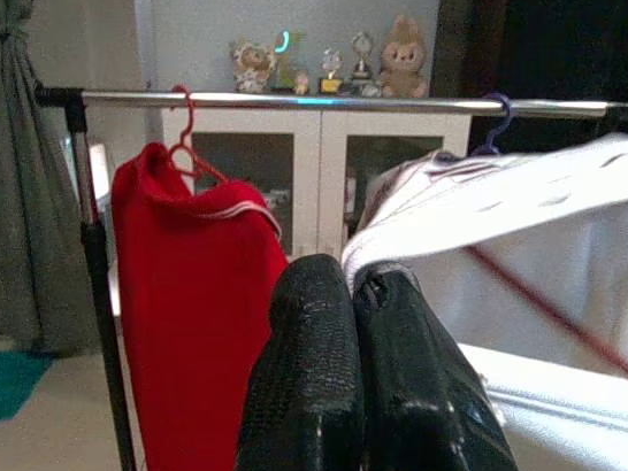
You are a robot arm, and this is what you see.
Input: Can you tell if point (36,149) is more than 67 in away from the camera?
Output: no
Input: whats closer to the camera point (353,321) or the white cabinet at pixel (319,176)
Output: point (353,321)
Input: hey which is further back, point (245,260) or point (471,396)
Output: point (245,260)
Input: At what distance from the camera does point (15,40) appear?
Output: 43.3 in
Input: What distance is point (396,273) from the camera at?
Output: 3.3 in
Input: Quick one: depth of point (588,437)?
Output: 3.3 in
